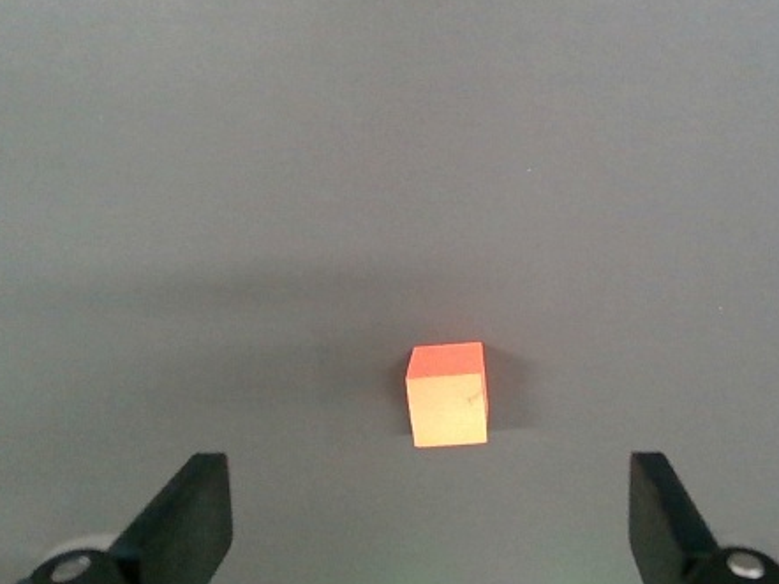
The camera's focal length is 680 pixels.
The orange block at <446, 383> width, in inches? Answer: Looks like 2.5 in.
